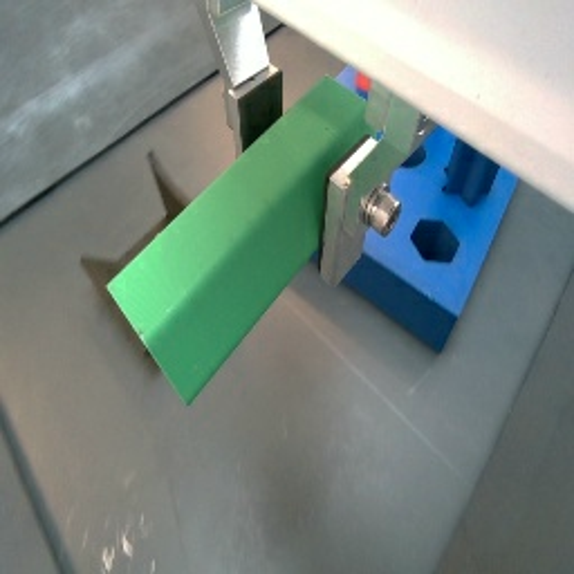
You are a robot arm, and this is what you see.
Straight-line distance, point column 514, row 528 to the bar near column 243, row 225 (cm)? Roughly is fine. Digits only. 25
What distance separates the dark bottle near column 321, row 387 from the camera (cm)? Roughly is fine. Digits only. no dark bottle in view
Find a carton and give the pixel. no carton in view
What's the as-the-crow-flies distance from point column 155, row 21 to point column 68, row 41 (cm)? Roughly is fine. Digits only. 12
